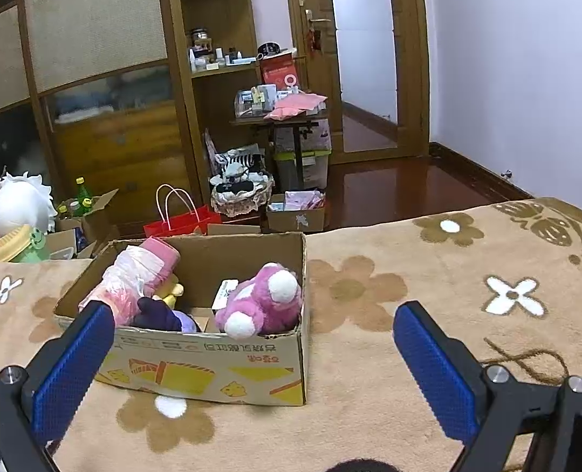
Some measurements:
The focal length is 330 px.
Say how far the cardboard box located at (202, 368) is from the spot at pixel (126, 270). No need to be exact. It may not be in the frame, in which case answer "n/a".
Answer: 123 millimeters
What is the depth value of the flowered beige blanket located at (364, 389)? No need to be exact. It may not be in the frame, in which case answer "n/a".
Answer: 298 millimeters
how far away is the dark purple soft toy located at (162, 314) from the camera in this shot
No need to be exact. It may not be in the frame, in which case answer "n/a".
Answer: 282 millimeters
